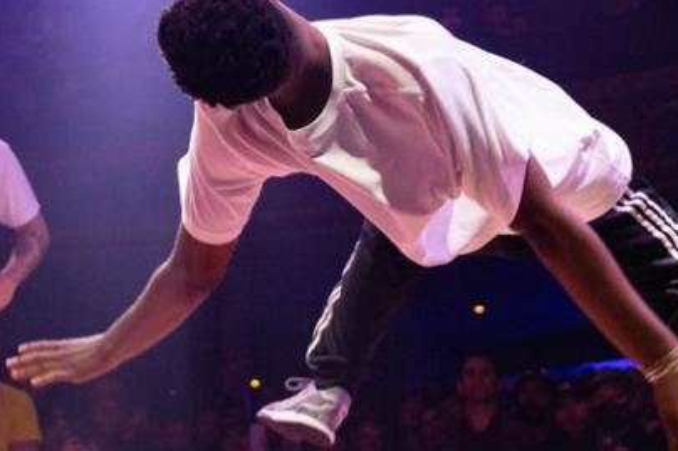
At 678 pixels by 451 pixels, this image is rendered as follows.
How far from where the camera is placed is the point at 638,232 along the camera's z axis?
2594 mm

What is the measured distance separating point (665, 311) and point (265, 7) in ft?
3.16

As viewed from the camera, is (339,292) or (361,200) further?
(339,292)

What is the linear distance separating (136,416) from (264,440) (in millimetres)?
767

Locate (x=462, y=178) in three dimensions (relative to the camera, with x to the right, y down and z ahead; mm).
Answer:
(178, -67, 2138)

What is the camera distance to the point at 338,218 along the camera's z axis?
398 inches

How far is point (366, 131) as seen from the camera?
2.17 meters

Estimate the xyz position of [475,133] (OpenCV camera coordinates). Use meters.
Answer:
(0.19, -0.13, 2.09)

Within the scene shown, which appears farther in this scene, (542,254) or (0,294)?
(0,294)

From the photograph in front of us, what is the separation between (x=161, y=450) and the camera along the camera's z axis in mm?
7618

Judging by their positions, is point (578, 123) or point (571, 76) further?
point (571, 76)

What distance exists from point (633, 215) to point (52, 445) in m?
5.20

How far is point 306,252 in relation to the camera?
10432 mm

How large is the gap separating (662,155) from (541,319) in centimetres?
165

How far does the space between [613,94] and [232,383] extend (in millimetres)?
3290

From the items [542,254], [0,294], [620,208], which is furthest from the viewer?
[0,294]

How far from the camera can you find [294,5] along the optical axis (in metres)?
12.0

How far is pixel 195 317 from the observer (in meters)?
10.5

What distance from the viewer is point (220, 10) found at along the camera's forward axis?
2.05 m

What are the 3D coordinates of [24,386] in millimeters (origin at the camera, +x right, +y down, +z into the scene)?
(-1785, 914, 8161)

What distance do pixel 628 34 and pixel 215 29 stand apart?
8.26m

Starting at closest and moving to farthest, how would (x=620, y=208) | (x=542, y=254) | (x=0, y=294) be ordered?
(x=542, y=254) < (x=620, y=208) < (x=0, y=294)

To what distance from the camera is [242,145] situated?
92.5 inches
